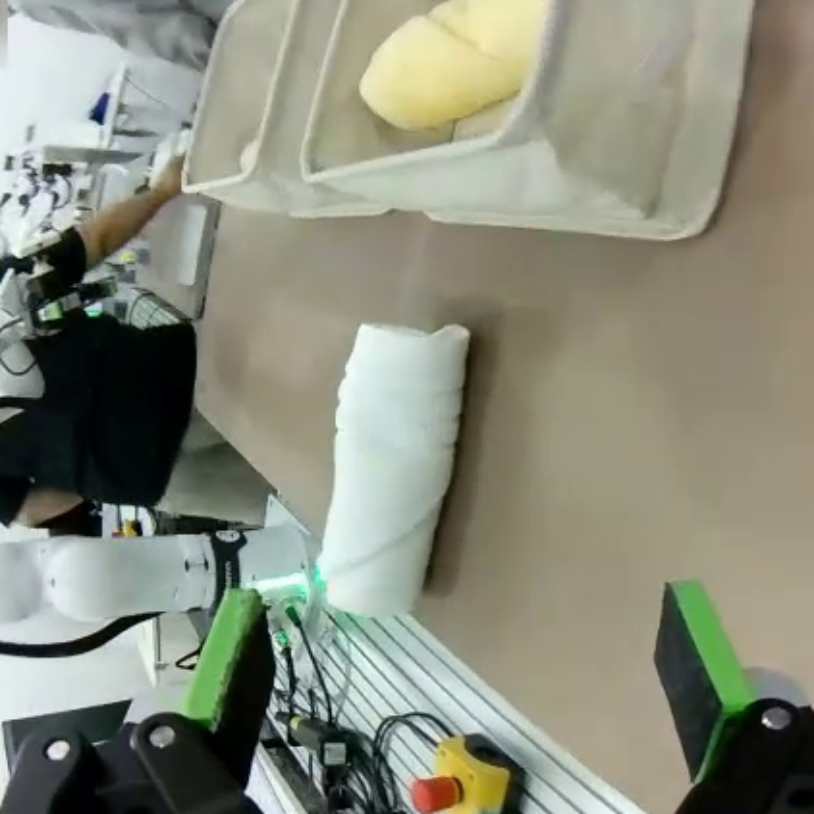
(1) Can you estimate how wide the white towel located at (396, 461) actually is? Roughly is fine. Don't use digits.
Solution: eight centimetres
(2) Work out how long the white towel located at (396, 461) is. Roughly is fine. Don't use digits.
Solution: twenty centimetres
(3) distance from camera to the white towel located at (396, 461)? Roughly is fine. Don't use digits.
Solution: forty-seven centimetres
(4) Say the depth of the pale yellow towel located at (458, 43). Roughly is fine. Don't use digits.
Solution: forty centimetres
